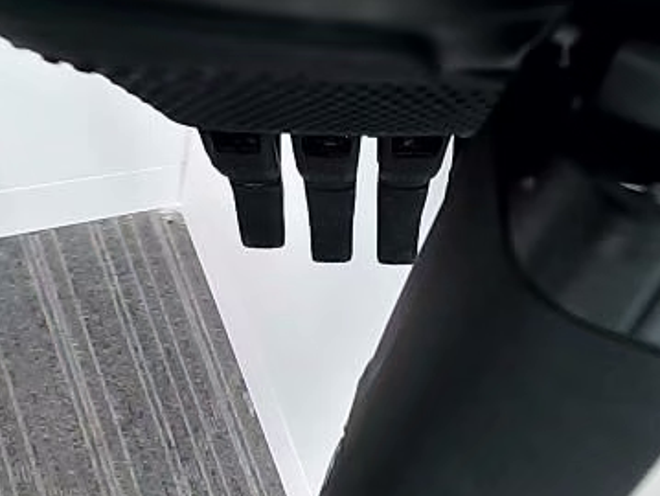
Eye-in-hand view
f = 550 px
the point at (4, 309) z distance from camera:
583 mm
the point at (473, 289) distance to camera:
50 mm
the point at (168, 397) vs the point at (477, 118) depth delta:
519 mm
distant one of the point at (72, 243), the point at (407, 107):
The point at (72, 243)
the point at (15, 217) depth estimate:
589 mm
